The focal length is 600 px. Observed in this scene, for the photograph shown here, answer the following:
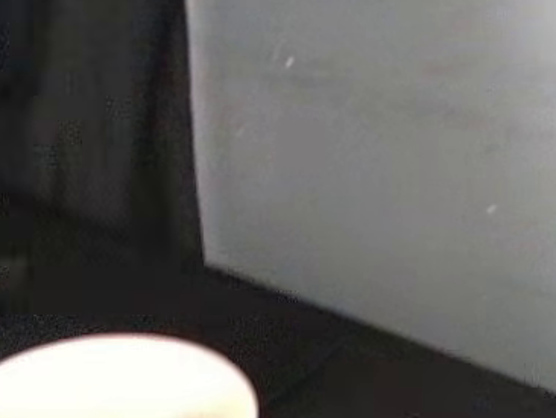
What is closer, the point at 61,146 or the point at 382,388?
the point at 382,388

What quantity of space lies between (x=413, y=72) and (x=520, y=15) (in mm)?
142

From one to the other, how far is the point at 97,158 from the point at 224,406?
704 mm

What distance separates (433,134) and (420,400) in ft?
1.41

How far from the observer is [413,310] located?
0.83 meters

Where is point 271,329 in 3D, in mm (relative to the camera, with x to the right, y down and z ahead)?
(-5, 99, 491)

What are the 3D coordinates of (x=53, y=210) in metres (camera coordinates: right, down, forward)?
(-0.273, 0.003, 0.755)

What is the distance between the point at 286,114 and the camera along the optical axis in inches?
34.95

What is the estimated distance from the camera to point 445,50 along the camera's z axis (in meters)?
0.72

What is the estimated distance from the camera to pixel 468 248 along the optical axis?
757 millimetres

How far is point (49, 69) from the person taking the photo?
0.88 meters

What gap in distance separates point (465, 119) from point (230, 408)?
542 mm

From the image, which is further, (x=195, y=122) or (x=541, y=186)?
(x=195, y=122)

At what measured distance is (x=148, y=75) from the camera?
89.9cm

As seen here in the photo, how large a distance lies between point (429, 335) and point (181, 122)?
0.47m

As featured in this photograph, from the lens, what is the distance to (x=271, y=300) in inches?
21.27

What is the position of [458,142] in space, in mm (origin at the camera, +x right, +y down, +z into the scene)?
(225, -83, 736)

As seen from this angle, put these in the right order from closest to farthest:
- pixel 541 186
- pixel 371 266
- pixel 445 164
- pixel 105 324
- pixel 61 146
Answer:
pixel 105 324, pixel 541 186, pixel 445 164, pixel 371 266, pixel 61 146

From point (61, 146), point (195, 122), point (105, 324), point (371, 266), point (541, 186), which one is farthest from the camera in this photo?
point (195, 122)

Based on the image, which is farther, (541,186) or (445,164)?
(445,164)

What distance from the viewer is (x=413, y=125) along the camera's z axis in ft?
2.52

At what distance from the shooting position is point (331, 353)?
458 millimetres

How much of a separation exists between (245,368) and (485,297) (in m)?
0.43
